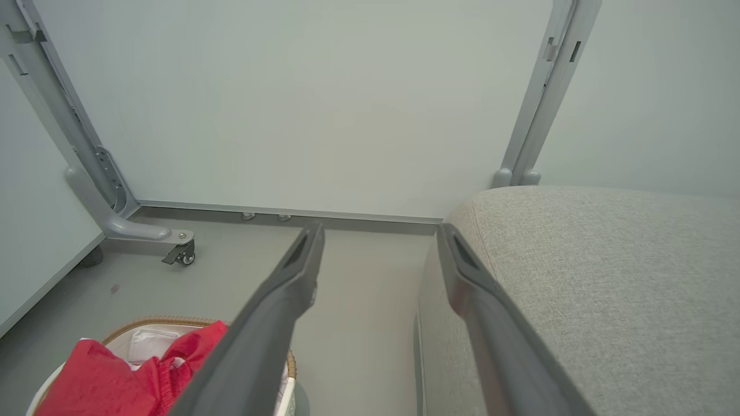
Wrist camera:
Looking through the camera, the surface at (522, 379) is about 56 mm away.
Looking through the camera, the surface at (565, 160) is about 617 mm away.
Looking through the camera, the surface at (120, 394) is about 324 mm away.
